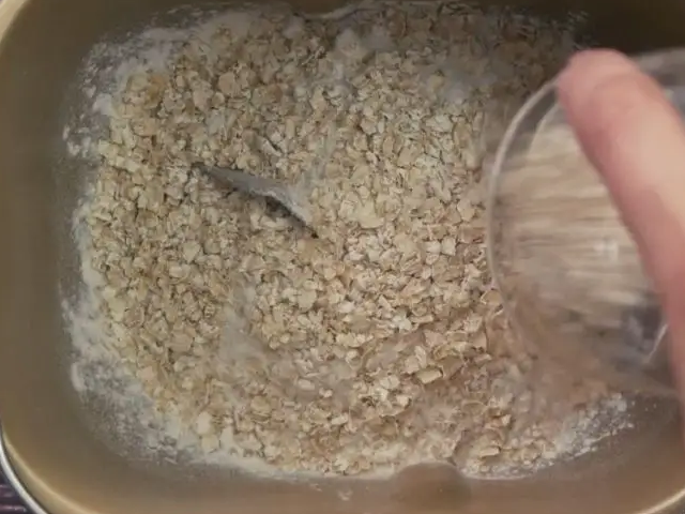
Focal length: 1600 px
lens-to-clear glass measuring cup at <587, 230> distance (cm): 33.4
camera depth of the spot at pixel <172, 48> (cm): 42.0
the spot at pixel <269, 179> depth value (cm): 42.2
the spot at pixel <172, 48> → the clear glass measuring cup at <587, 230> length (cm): 14.2
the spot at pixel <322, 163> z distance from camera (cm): 42.6
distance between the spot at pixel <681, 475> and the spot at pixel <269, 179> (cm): 13.7
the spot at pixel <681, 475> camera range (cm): 36.1
